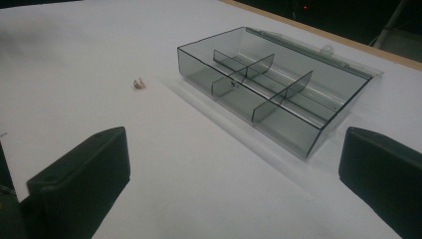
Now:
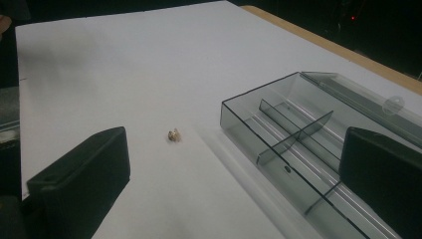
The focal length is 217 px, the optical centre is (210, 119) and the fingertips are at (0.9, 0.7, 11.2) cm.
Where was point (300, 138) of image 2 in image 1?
[249, 76]
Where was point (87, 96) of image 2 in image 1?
[53, 64]
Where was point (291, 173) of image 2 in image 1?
[238, 88]
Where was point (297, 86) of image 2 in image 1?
[244, 40]
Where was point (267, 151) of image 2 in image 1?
[220, 80]
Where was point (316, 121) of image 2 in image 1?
[261, 61]
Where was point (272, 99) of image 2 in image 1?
[224, 51]
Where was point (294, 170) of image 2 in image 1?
[240, 84]
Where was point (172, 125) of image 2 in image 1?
[136, 77]
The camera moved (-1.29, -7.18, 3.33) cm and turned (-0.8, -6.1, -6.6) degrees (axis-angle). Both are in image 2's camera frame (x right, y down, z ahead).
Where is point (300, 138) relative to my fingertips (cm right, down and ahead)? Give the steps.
In image 1: (249, 76)
Lens distortion: small
Without the rotation = (249, 76) rotated by (0.8, 6.1, 6.6) degrees = (279, 78)
Shift in y = 78 − 138 = -60 px
Pixels from centre = 78 − 119 = -41 px
Depth = (focal length × move down − pixels from centre × move ahead) / shift = (217 × (-7.18) − (-41) × 3.33) / (-60) = (-1558.06 − (-136.53)) / (-60) = -1421.53 / (-60) = 23.7 cm
Right of the camera = (x − centre x) × depth / focal length = (300 − 210) × 23.7 / 217 = 9.8 cm
Down from the camera = (y − centre y) × depth / focal length = (138 − 119) × 23.7 / 217 = 2.1 cm
From the fingertips = (right, down, depth) − fingertips = (9.8, 2.1, 23.7) − (0.9, 0.7, 11.2) = (8.9, 1.4, 12.5) cm
Between the fingers? no
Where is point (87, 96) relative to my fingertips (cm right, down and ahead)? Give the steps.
In image 1: (53, 64)
Lens distortion: small
Without the rotation = (53, 64) rotated by (0.8, 6.1, 6.6) degrees = (92, 49)
Shift in y = 49 − 96 = -47 px
Pixels from centre = 49 − 119 = -70 px
Depth = (focal length × move down − pixels from centre × move ahead) / shift = (217 × (-7.18) − (-70) × 3.33) / (-47) = (-1558.06 − (-233.1)) / (-47) = -1324.96 / (-47) = 28.2 cm
Right of the camera ≈ -16.1 cm
Down from the camera ≈ -3.0 cm
From the fingertips = (right, down, depth) − fingertips = (-16.1, -3.0, 28.2) − (0.9, 0.7, 11.2) = (-17.0, -3.7, 17.0) cm
Between the fingers? no
